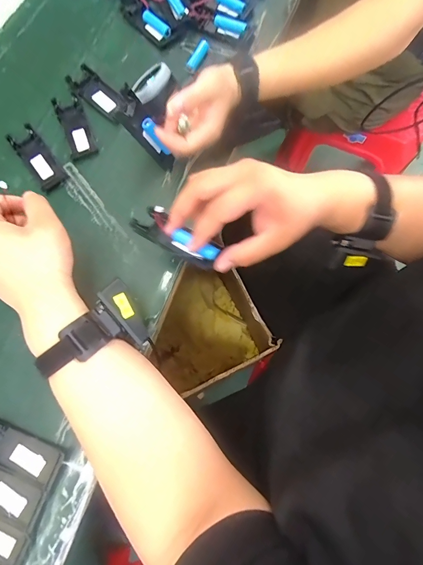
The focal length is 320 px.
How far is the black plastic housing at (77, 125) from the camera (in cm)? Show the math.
Endpoints: (55, 98), (78, 160)
True size ≈ 9.1 cm
Size in pixels = sqrt((78 - 55)^2 + (160 - 98)^2) = 66 px
Distance = focal length * true size / size in pixels = 320 * 9.1 / 66 = 44.1 cm
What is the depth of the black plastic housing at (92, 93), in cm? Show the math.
Endpoints: (65, 77), (119, 120)
True size ≈ 9.6 cm
Size in pixels = sqrt((119 - 65)^2 + (120 - 77)^2) = 69 px
Distance = focal length * true size / size in pixels = 320 * 9.6 / 69 = 44.5 cm
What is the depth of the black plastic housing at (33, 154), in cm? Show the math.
Endpoints: (9, 134), (50, 192)
True size ≈ 9.3 cm
Size in pixels = sqrt((50 - 9)^2 + (192 - 134)^2) = 71 px
Distance = focal length * true size / size in pixels = 320 * 9.3 / 71 = 41.9 cm
